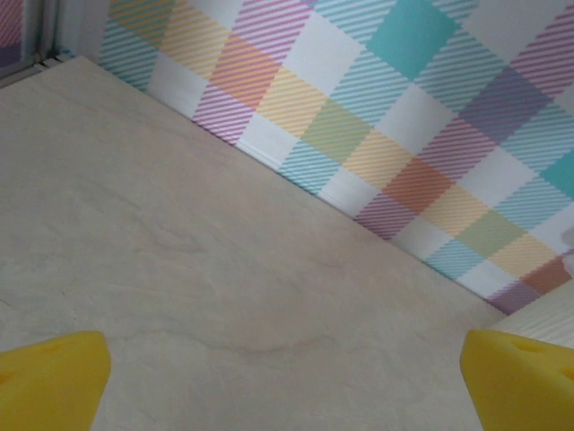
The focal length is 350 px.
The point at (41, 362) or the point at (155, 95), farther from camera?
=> point at (155, 95)
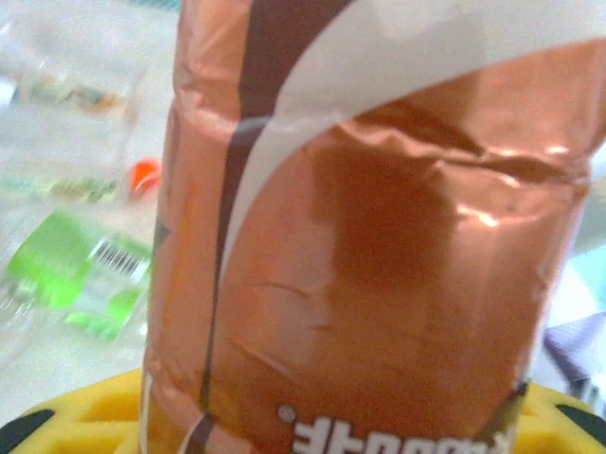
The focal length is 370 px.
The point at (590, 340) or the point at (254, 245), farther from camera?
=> point at (590, 340)
